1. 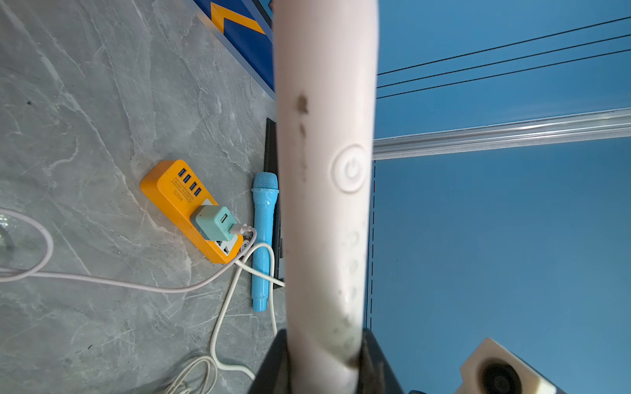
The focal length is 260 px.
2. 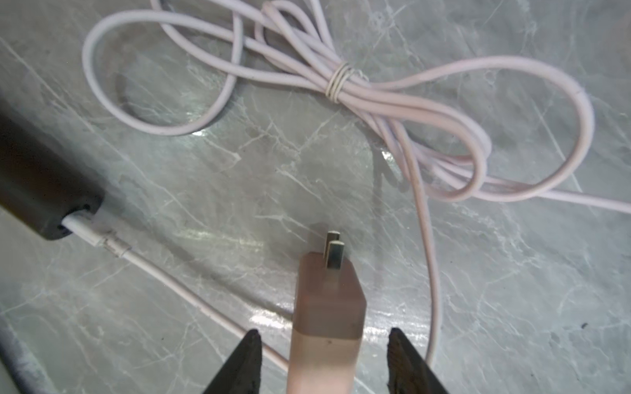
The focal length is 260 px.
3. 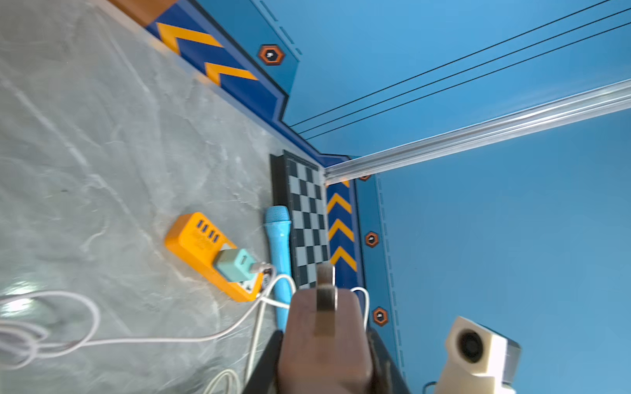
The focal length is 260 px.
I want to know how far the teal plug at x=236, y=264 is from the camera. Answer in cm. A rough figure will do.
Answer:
The range from the camera to the teal plug at x=236, y=264 is 34 centimetres.
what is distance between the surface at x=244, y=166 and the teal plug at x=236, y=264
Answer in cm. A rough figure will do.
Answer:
The surface at x=244, y=166 and the teal plug at x=236, y=264 sit about 21 centimetres from each other.
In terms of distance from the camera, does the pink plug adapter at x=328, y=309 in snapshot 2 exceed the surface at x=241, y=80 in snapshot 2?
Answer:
no
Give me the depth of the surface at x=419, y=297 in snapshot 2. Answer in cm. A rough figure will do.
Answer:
The surface at x=419, y=297 in snapshot 2 has a depth from the camera of 14 centimetres.
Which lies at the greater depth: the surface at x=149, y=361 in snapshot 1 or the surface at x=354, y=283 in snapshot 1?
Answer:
Given the surface at x=149, y=361 in snapshot 1 and the surface at x=354, y=283 in snapshot 1, the farther one from the lens is the surface at x=149, y=361 in snapshot 1.
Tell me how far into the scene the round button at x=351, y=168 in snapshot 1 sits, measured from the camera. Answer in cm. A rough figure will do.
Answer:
The round button at x=351, y=168 in snapshot 1 sits 6 centimetres from the camera.
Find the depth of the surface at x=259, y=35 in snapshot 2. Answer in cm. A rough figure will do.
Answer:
The distance between the lens and the surface at x=259, y=35 in snapshot 2 is 11 centimetres.
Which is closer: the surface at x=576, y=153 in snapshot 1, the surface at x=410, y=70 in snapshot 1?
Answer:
Depth-wise, of the surface at x=576, y=153 in snapshot 1 and the surface at x=410, y=70 in snapshot 1, the nearer is the surface at x=410, y=70 in snapshot 1.
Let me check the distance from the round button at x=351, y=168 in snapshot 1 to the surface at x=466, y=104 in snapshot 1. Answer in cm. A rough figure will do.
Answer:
The actual distance between the round button at x=351, y=168 in snapshot 1 and the surface at x=466, y=104 in snapshot 1 is close to 65 centimetres.
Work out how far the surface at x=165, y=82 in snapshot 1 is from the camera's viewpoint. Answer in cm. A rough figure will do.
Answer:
The camera's distance to the surface at x=165, y=82 in snapshot 1 comes out to 35 centimetres.
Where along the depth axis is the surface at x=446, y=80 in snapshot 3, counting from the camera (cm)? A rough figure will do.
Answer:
Along the camera's viewing axis, the surface at x=446, y=80 in snapshot 3 is 52 centimetres out.
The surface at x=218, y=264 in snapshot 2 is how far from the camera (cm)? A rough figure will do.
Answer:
The camera is separated from the surface at x=218, y=264 in snapshot 2 by 14 centimetres.
